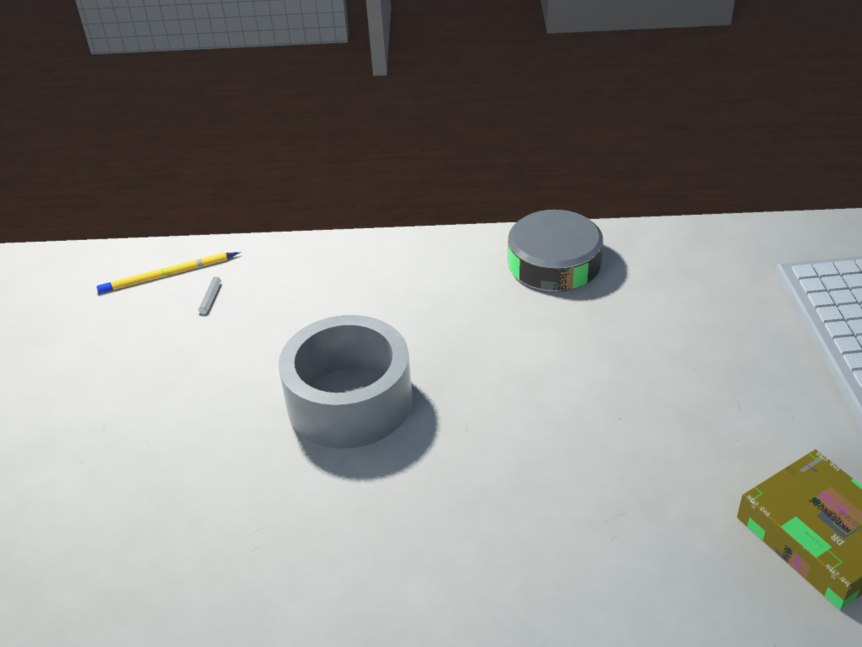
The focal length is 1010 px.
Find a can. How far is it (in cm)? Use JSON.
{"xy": [555, 250], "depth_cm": 88.7}
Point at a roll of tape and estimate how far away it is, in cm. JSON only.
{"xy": [348, 409], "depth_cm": 74.4}
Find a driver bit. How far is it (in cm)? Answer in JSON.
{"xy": [210, 295], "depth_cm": 90.6}
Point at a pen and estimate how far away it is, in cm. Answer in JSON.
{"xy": [165, 271], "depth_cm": 93.8}
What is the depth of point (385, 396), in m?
0.75
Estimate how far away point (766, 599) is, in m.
0.66
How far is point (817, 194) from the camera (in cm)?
228.2
